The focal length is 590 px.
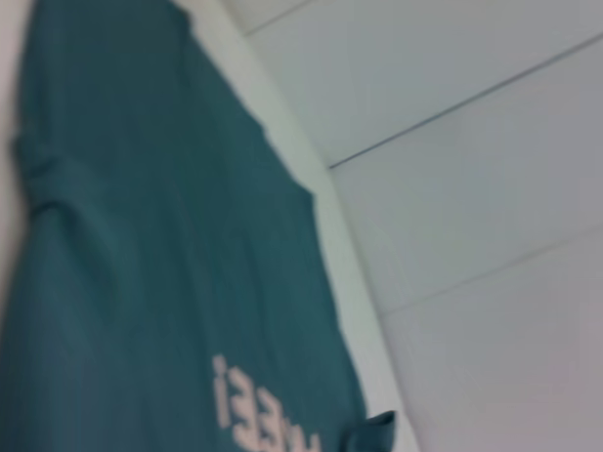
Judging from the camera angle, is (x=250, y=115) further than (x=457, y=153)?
No

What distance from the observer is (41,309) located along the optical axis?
23.6 centimetres

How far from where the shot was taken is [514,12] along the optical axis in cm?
109.0

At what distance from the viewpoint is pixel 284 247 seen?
67.1cm

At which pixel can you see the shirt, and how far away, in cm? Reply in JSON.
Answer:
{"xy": [133, 234], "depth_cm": 35.2}

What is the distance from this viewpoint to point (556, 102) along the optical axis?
1.146 metres

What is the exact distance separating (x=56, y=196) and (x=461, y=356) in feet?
2.776

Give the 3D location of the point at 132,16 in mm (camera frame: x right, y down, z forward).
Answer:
(-149, -185, 527)

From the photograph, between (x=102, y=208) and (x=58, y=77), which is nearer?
(x=102, y=208)

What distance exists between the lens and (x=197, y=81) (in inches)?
24.87

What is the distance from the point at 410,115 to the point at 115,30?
0.847 m

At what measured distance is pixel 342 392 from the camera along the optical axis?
2.101 ft

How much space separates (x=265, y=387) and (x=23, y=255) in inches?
9.51

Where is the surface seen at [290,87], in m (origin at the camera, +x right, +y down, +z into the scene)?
(-0.021, -0.265, 1.138)

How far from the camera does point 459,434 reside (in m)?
0.932

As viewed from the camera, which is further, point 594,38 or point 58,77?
point 594,38

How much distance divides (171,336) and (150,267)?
0.043 meters

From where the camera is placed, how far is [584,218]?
3.356 feet
